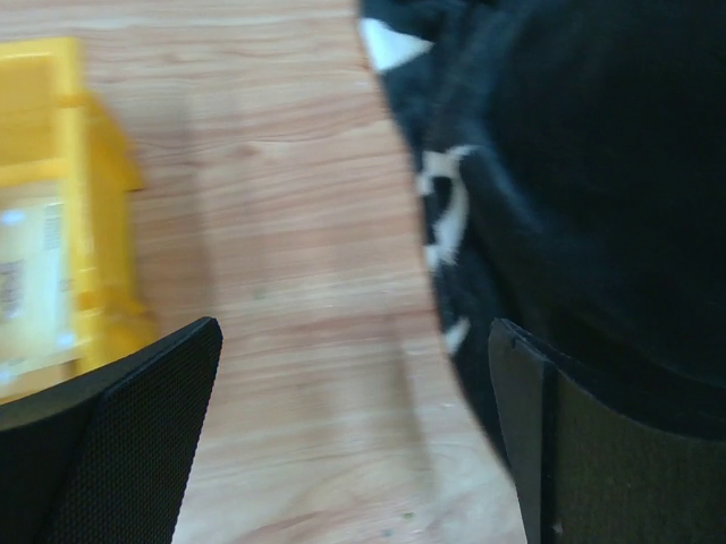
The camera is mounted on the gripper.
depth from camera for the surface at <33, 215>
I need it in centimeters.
The camera is 25.7 centimeters from the surface at <33, 215>.
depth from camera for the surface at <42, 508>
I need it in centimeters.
I'd estimate 7.1 centimeters.
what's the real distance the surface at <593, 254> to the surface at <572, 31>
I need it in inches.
Somewhere around 3.1 inches.
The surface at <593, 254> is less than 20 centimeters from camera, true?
Yep.
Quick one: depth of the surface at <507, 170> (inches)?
The depth is 8.0 inches.
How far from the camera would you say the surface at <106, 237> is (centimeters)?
Maybe 21.6 centimeters.
